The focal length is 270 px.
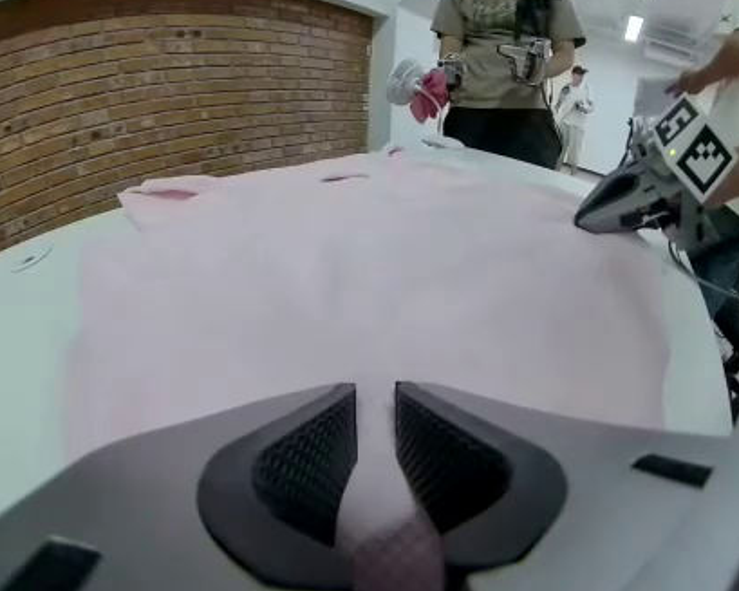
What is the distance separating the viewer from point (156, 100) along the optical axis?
766 millimetres

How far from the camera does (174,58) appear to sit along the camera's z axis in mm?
712

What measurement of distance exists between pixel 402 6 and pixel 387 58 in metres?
0.350

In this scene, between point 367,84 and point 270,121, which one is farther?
point 367,84

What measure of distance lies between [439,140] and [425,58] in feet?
4.300

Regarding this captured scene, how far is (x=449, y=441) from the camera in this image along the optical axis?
8.2 cm

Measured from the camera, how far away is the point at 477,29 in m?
0.639

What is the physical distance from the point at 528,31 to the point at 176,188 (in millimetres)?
1095

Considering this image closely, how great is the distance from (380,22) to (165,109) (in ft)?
4.404

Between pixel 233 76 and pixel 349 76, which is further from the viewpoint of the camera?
pixel 349 76

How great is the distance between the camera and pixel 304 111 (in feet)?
4.179

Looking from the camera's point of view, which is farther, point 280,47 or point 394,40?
point 394,40

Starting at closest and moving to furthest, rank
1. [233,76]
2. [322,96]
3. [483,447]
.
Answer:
[483,447] < [233,76] < [322,96]

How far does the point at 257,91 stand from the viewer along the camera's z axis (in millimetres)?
1041

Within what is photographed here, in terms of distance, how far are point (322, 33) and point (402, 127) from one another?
2.548 ft

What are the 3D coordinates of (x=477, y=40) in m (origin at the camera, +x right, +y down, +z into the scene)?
(0.384, -0.875, 0.660)

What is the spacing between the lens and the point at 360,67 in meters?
1.342

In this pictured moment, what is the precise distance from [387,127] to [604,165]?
4.866 meters

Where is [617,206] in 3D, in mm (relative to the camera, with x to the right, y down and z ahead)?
(276, -88, 228)

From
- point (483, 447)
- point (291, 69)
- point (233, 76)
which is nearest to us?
point (483, 447)

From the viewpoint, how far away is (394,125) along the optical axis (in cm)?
154.6

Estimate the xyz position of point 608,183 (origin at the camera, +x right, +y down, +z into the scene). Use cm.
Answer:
(30.2, -13.0, 25.6)

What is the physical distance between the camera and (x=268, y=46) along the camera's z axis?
0.935m
